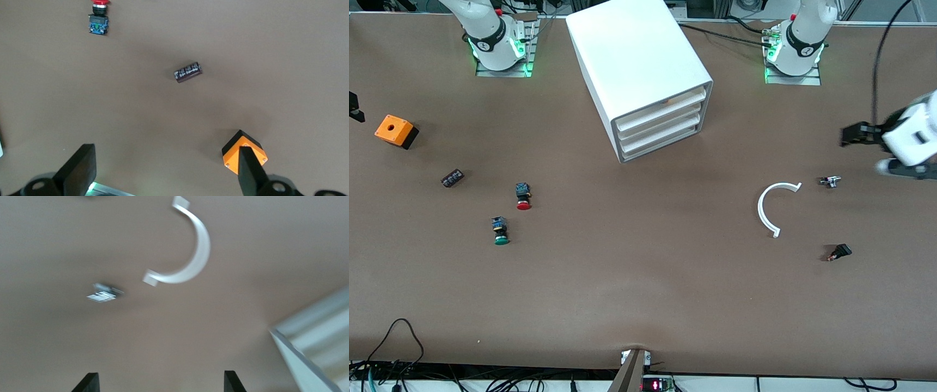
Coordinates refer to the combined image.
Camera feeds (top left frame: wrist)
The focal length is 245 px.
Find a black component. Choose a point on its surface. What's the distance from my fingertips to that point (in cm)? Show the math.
Where the fingertips would meet: at (169, 152), depth ≈ 16.4 cm
Black component: at (188, 72), depth ≈ 56.5 cm
Ahead = object depth - fingertip depth = 56.5 - 16.4 = 40.1 cm
Right of the fingertips ≈ 1.8 cm
Down from the fingertips ≈ -4.0 cm
Straight-line distance = sqrt(ahead^2 + right^2 + down^2) = sqrt(40.1^2 + 1.8^2 + (-4.0)^2) = 40.3 cm
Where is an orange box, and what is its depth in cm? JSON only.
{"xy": [232, 159], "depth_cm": 57.2}
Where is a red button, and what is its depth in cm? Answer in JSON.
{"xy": [99, 16], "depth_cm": 53.9}
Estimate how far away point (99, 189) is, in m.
0.678
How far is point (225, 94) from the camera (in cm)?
60.1
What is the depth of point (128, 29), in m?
0.571
